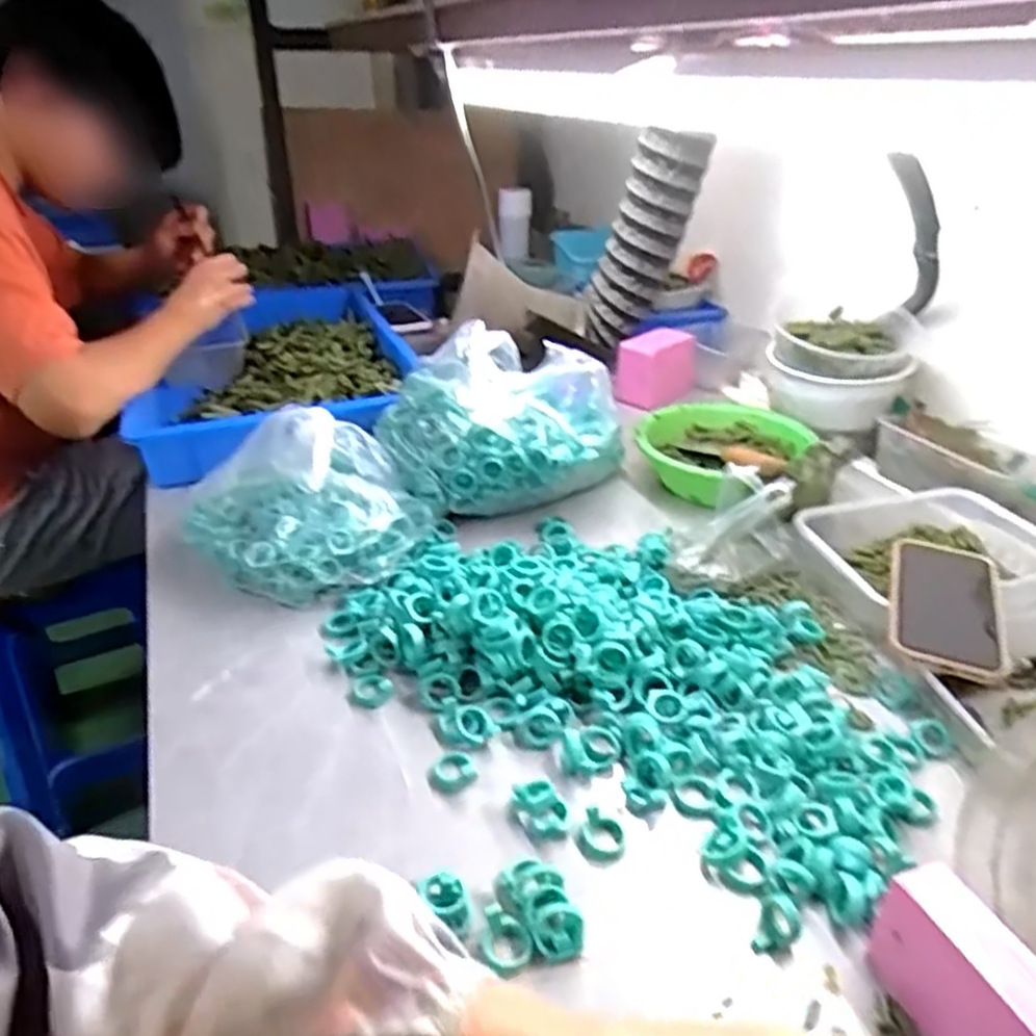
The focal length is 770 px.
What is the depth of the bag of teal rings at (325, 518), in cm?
73.7
